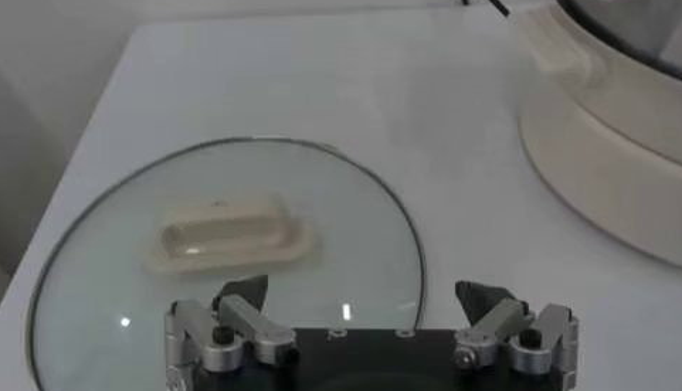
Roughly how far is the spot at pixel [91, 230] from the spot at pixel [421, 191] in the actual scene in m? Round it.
0.28

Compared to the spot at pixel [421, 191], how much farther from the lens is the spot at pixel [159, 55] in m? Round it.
0.14

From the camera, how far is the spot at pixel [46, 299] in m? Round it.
0.33

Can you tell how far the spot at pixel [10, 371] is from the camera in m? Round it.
0.31

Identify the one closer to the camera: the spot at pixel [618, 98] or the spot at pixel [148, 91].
spot at pixel [618, 98]

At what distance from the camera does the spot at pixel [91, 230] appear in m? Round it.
0.38

